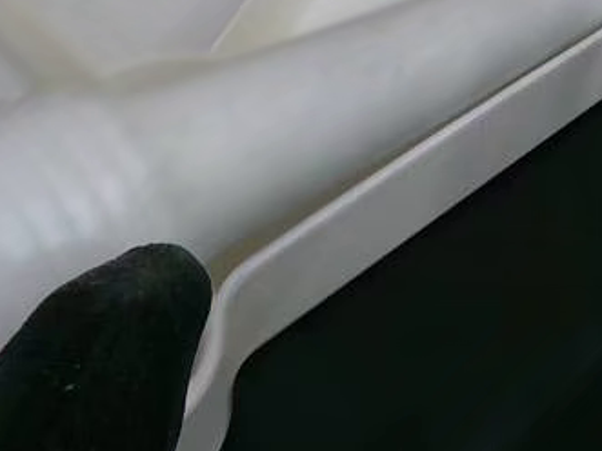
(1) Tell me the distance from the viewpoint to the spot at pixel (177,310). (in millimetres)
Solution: 90 mm
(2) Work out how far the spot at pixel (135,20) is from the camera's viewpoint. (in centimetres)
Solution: 26.8 cm
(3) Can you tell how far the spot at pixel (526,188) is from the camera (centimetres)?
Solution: 23.9 cm
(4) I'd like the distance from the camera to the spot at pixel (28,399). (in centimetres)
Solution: 6.8 cm
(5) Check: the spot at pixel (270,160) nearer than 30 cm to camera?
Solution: yes
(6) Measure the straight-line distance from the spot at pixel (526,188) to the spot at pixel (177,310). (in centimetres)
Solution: 17.4 cm
